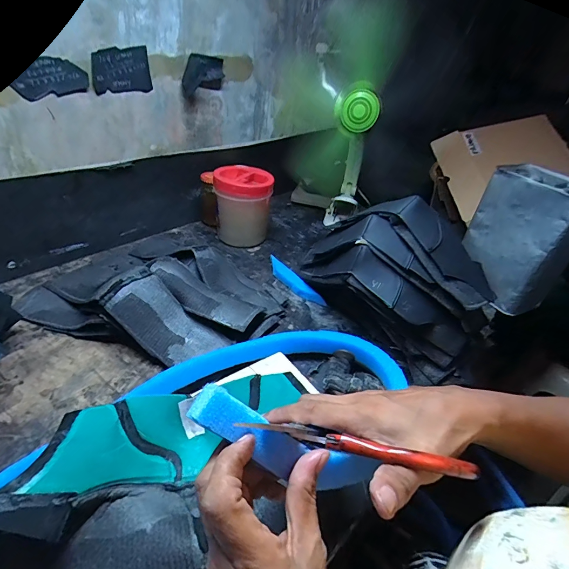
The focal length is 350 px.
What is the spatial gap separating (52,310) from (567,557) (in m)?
0.612

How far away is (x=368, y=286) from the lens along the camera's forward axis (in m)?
0.488

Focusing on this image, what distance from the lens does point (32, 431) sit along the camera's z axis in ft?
1.260

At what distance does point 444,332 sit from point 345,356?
0.463 ft

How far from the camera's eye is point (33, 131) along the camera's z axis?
0.555 m

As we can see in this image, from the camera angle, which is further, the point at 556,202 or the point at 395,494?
the point at 556,202

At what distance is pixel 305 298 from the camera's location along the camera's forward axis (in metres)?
0.625

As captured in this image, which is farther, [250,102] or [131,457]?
[250,102]

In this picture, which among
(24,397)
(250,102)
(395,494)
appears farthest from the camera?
(250,102)

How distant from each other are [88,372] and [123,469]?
0.189 metres

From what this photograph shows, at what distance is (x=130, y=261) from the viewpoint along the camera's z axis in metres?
0.628

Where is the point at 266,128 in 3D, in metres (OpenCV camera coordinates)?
(-0.045, -0.397, 0.889)

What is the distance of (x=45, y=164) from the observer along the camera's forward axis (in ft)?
1.926

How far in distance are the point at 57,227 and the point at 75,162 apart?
12.5cm

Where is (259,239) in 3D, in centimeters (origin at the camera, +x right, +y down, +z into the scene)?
(-5.3, -9.5, 73.7)

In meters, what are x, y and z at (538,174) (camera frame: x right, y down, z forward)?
(0.447, -0.194, 0.614)

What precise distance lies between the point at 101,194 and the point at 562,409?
0.736m

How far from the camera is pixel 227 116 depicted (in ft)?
2.587

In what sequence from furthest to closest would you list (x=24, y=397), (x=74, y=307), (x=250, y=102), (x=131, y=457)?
(x=250, y=102) → (x=74, y=307) → (x=24, y=397) → (x=131, y=457)

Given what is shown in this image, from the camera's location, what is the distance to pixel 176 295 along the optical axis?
513mm

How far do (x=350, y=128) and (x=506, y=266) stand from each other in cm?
39.0

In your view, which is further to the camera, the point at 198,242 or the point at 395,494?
the point at 198,242

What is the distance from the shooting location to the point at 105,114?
0.616 meters
